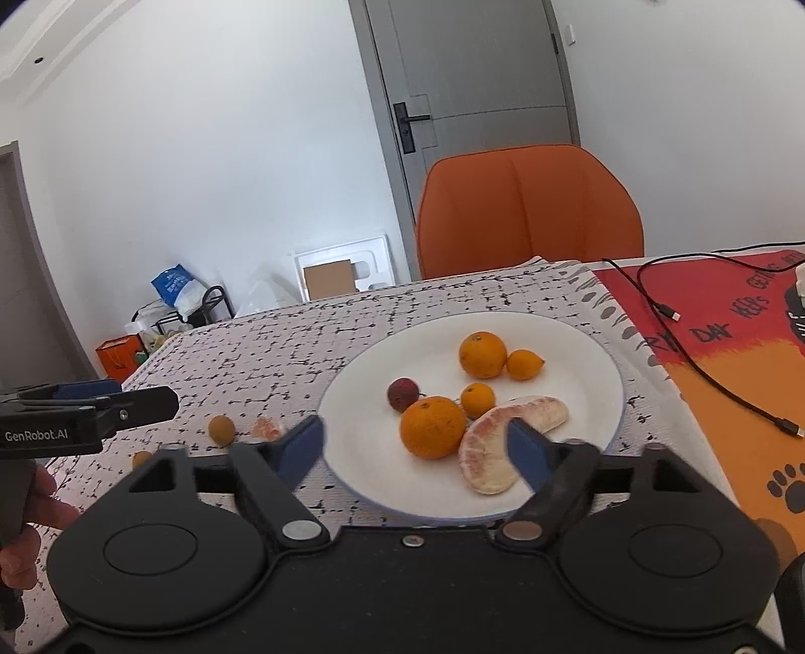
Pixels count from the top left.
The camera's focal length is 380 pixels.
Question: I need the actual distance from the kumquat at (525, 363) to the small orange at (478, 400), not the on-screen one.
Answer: 0.053 m

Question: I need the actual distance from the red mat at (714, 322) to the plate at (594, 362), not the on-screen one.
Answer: 0.200 m

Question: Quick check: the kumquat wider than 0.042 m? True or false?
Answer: false

